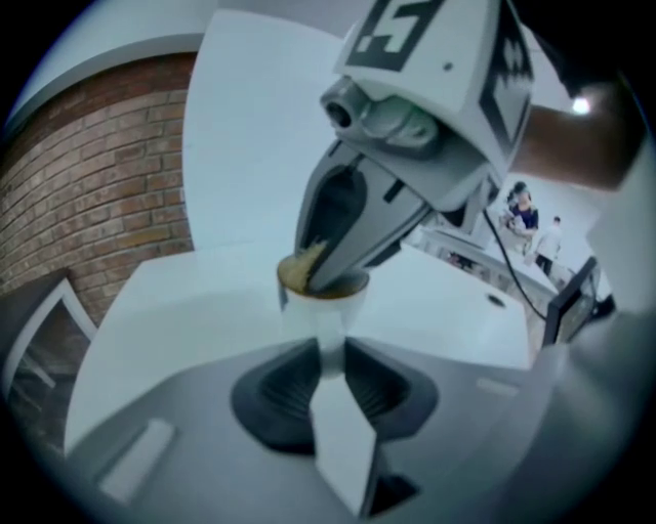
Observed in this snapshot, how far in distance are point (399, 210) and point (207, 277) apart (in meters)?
0.313

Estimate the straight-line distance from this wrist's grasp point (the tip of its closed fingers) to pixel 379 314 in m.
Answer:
0.136

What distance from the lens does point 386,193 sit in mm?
91

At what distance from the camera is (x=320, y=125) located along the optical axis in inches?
14.05

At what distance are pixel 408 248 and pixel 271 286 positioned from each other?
0.456 meters

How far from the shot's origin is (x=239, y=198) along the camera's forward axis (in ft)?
1.110

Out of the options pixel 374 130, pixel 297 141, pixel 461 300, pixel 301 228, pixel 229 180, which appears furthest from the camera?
pixel 297 141

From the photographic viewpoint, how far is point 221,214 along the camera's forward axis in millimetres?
330

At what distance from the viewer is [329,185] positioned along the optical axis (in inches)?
4.80

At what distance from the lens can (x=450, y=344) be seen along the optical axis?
17.5cm

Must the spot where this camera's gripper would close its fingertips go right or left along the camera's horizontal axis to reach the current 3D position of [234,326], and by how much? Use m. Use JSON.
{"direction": "left", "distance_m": 0.126}

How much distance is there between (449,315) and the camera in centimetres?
22.7

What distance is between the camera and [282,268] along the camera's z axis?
12.3 cm

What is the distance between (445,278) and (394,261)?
5.58 inches

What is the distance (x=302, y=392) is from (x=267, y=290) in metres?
0.199

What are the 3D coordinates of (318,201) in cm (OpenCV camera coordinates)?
(-0.9, -5.1, 12.6)

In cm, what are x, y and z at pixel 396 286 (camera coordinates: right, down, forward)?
(13.5, 5.0, 29.6)

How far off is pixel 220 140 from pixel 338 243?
39.6 centimetres

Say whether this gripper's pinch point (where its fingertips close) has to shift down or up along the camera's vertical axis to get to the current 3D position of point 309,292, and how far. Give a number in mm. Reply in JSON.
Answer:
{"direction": "up", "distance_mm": 29}

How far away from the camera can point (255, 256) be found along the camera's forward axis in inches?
13.04

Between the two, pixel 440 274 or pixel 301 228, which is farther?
pixel 440 274

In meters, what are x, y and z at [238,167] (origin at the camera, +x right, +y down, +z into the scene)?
(-0.218, -0.226, 0.306)

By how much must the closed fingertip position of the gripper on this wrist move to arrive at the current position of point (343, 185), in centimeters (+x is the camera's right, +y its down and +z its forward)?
(0.4, -11.7, 1.2)

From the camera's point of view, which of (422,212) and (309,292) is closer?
(422,212)

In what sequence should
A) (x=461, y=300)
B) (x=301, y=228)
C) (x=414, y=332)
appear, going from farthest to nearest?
(x=461, y=300) > (x=414, y=332) > (x=301, y=228)

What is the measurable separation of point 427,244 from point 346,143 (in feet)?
3.752

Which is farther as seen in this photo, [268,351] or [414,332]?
[414,332]
